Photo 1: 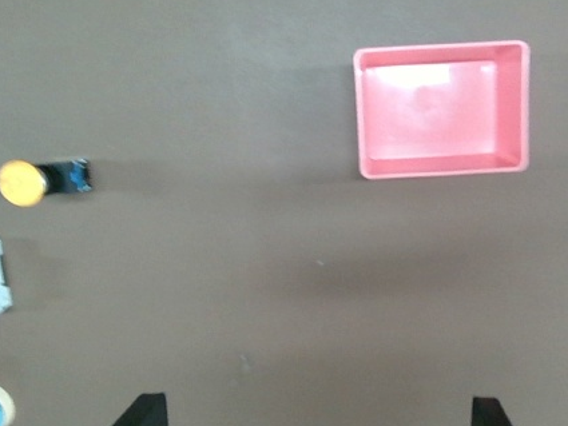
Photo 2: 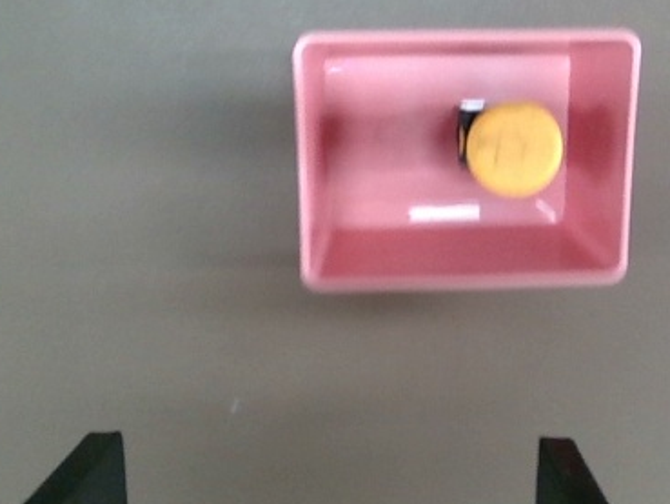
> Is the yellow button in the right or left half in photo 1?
left
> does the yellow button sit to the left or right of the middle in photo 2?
right
